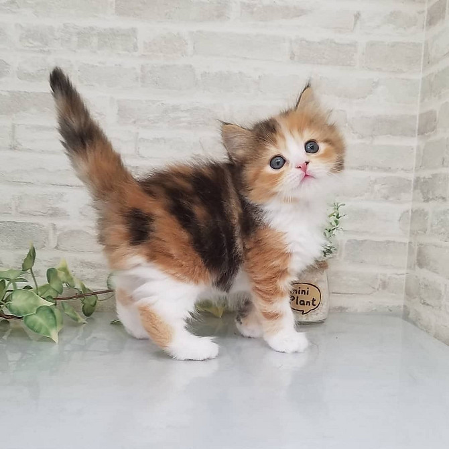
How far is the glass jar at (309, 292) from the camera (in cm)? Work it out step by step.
Opposite edges: (317, 261), (317, 322)
True size ≈ 5.1 cm
Size in pixels = 322 - 261 = 61 px
Focal length ≈ 520 px
Distance from the camera = focal length × true size / size in pixels = 520 × 5.1 / 61 = 43.5 cm
